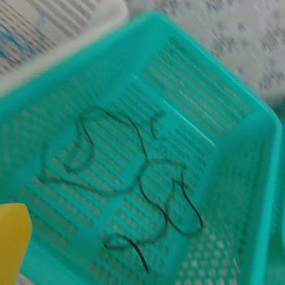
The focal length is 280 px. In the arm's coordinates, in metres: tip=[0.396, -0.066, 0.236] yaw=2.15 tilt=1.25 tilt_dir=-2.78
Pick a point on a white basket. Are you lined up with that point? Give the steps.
White basket: at (97, 3)
Going straight down, the gripper lands at: (66, 282)
Offset right in the picture ≈ -0.035 m, ignoring height (the point only appears right of the landing spot because of the viewpoint)
Offset up in the picture ≈ 0.328 m
Picture right, in the arm's axes = (cos(yaw), sin(yaw)) = (cos(2.15), sin(2.15)) = (-0.547, 0.837)
Picture up, in the arm's axes = (-sin(yaw), cos(yaw)) = (-0.837, -0.547)
Move = offset right × picture right + offset up × picture up = -0.035 × (-0.547, 0.837) + 0.328 × (-0.837, -0.547) = (-0.255, -0.209) m
Target = tip + move = (0.396, -0.066) + (-0.255, -0.209) = (0.141, -0.275) m
Length of the move = √((-0.255)² + (-0.209)²) = 0.330 m
Lined up (within 0.02 m)? 0.330 ≥ 0.02, so no
